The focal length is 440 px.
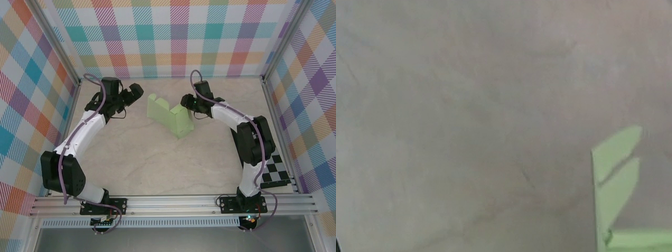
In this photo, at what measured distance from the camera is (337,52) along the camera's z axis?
0.30 m

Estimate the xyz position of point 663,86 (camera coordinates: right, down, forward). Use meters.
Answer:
(0.177, -0.043, 0.471)

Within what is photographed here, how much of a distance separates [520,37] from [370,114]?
14.3cm

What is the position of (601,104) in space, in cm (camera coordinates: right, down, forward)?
(9.3, -2.0, 41.7)

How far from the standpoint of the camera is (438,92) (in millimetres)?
332

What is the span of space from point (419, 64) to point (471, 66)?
42mm

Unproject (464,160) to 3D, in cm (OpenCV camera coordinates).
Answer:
(-2.9, 2.5, 33.5)

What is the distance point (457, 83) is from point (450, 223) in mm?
103

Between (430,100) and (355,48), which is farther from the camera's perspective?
(430,100)

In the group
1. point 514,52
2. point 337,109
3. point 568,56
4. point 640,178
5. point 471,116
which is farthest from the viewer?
point 640,178

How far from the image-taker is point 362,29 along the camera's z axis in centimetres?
30.8

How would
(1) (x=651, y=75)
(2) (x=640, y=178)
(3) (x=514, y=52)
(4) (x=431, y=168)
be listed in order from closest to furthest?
(4) (x=431, y=168), (3) (x=514, y=52), (2) (x=640, y=178), (1) (x=651, y=75)

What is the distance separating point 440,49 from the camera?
33.7 cm

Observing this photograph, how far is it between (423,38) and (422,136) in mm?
72

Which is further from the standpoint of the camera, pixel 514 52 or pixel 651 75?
pixel 651 75

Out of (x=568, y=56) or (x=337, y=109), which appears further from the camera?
(x=568, y=56)

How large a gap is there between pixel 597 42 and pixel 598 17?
0.03 metres

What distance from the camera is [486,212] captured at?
13.38 inches

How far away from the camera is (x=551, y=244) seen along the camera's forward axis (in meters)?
0.37

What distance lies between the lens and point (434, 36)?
33.5 centimetres

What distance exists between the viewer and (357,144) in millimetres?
298

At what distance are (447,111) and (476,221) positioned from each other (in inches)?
3.30

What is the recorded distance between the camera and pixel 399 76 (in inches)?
12.51
